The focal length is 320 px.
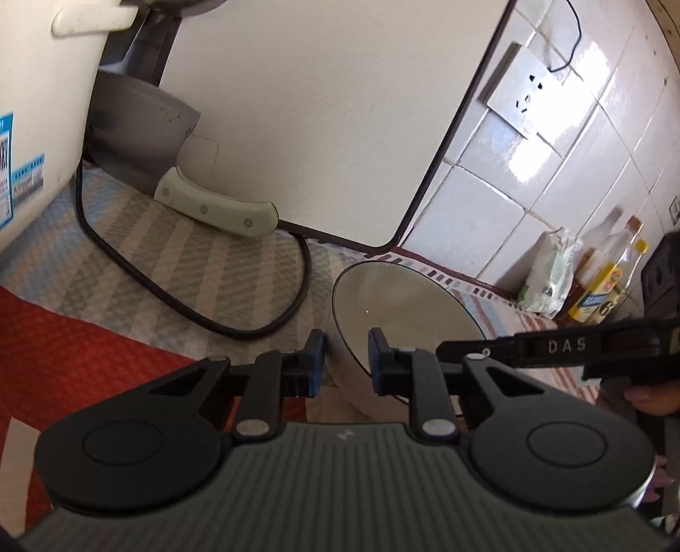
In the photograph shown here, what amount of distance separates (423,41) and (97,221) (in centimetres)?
30.1

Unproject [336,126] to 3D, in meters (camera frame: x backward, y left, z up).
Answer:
(-0.252, 0.005, 0.116)

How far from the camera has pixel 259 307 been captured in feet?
0.696

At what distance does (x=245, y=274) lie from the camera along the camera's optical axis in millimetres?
227

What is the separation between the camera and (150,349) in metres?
0.148

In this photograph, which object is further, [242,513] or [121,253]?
[121,253]

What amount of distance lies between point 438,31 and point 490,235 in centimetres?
28.0

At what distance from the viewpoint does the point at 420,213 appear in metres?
0.370

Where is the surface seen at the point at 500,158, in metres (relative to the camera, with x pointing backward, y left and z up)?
(-0.336, -0.190, 0.127)

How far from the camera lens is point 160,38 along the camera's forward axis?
179 mm

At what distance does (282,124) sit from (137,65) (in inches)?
5.78

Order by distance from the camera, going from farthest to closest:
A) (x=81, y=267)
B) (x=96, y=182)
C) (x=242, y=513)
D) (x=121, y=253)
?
(x=96, y=182), (x=121, y=253), (x=81, y=267), (x=242, y=513)

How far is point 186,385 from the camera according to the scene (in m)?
0.079

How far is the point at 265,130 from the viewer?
0.243m

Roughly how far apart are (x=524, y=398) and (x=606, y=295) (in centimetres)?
60.0

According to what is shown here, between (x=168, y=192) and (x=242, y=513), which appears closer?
(x=242, y=513)

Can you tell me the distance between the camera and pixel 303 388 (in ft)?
0.318

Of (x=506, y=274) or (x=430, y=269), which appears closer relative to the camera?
(x=430, y=269)

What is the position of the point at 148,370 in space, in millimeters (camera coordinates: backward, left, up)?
(-138, 101, -56)

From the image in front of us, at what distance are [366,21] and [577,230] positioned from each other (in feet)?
1.523

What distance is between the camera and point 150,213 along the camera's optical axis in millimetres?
222

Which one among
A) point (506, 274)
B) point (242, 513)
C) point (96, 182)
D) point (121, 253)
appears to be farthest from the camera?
point (506, 274)

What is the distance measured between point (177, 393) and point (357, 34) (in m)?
0.266
